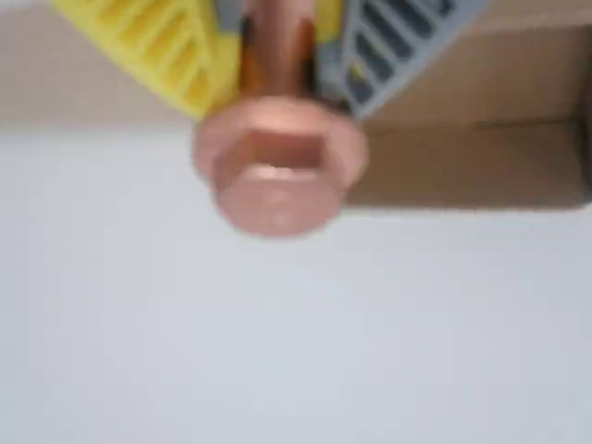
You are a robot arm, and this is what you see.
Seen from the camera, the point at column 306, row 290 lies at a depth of 43.0 centimetres.
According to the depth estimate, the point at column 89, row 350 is 45.1 centimetres from the camera.
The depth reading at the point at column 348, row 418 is 43.4 centimetres.
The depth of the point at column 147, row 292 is 44.1 centimetres.
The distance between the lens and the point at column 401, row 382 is 42.7 centimetres.
